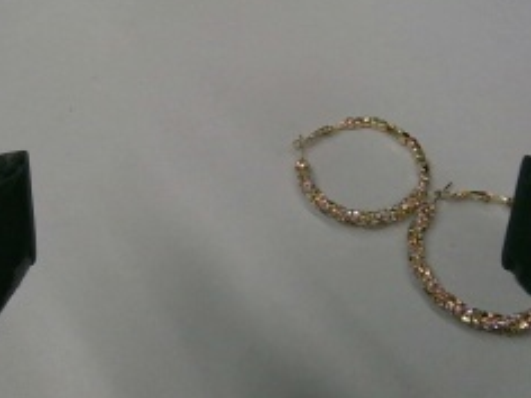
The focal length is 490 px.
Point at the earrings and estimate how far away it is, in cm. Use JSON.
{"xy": [363, 172], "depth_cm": 16.3}
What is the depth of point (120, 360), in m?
0.140
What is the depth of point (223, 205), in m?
0.165
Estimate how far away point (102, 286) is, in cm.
15.5
